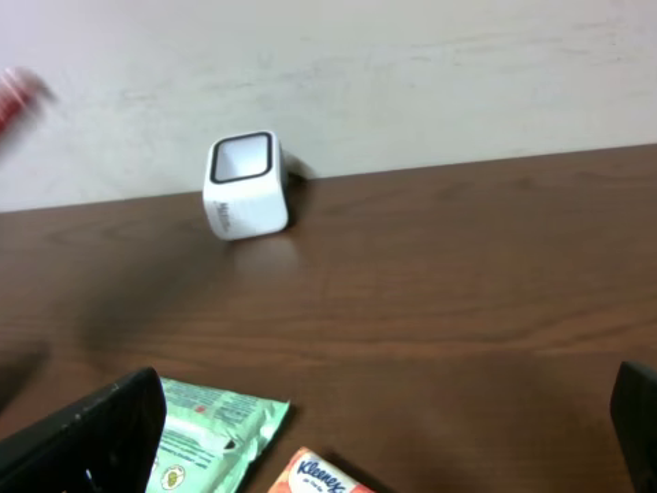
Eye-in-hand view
> So how far away from us is the teal packet in this picture (cm)?
26.4 centimeters
> Alignment to the teal packet, two components please: lateral and vertical. Measure in cm.
Left: 9.8 centimeters / down: 13.5 centimeters
